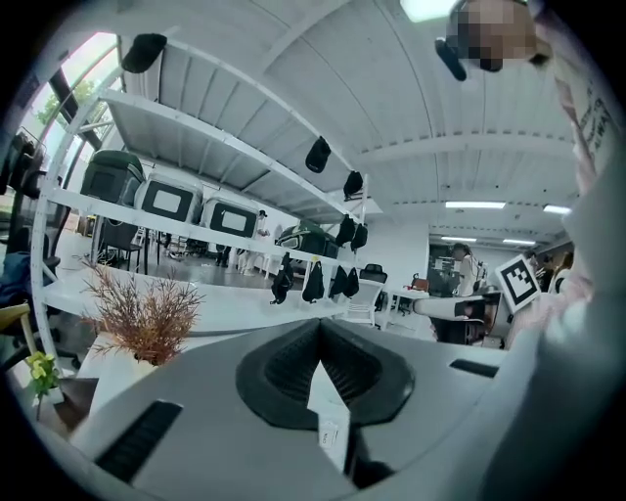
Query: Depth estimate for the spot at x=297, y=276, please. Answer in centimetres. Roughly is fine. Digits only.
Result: 208
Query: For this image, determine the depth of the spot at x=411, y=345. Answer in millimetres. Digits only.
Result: 61
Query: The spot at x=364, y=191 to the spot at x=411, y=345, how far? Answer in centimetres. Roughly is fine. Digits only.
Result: 161
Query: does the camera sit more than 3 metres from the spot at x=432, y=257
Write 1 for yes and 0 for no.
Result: 1
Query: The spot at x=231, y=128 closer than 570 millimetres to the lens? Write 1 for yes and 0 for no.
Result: 0
